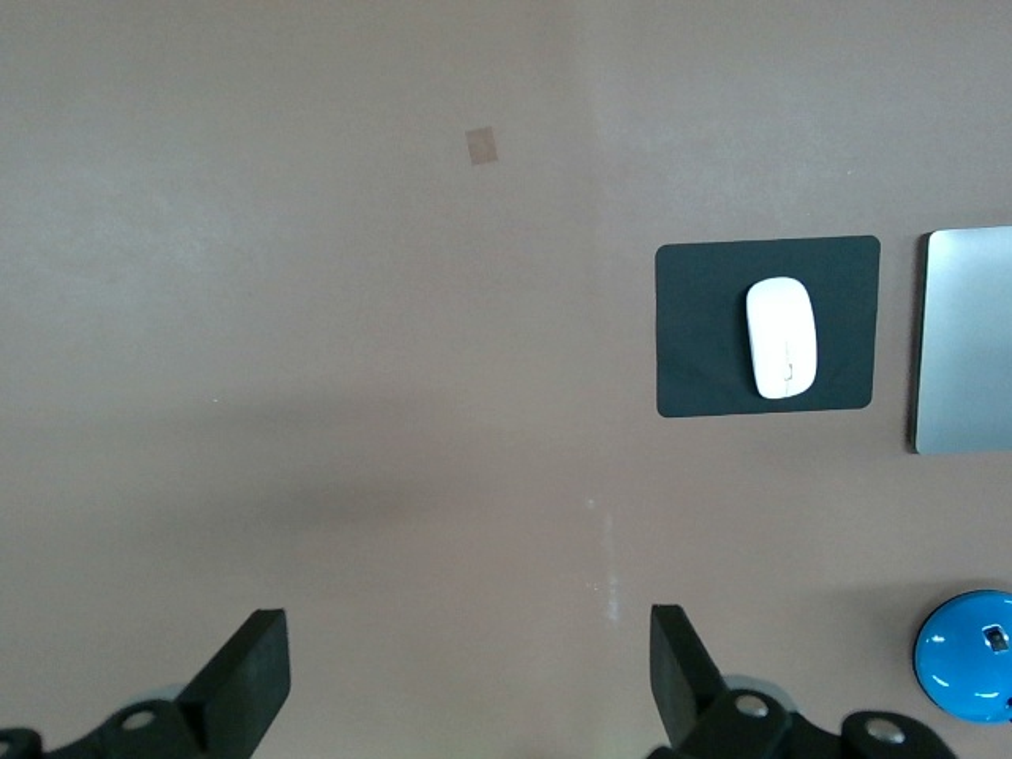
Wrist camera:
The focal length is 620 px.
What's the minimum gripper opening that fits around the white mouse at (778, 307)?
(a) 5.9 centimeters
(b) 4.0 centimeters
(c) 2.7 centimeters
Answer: (a)
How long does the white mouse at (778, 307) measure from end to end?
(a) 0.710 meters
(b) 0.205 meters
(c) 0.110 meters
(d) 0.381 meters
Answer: (c)
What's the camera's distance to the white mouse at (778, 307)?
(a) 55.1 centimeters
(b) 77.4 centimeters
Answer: (a)
